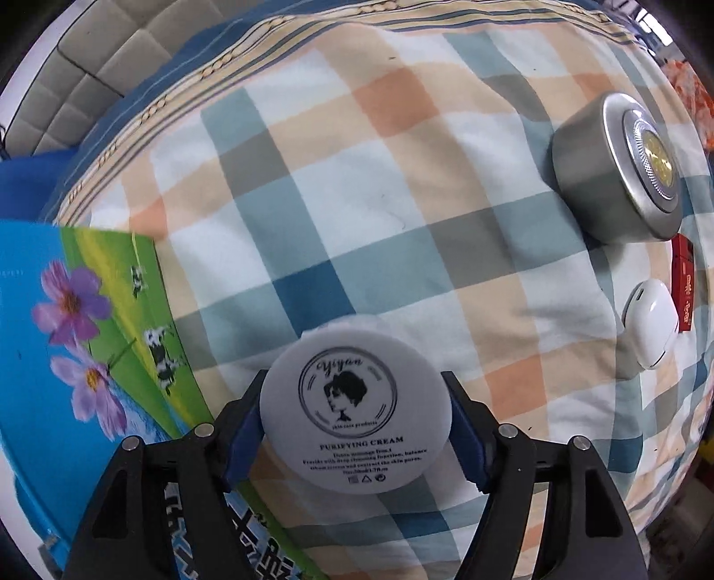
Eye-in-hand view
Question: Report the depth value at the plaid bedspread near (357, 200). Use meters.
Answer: 0.095 m

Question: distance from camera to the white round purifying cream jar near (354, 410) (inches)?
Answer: 3.2 in

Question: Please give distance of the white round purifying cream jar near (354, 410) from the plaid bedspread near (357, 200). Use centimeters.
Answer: 7.1 cm

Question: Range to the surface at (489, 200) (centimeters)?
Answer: 8.7 cm

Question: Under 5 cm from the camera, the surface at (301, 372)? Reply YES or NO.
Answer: NO

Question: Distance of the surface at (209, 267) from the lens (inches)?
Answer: 4.0 in

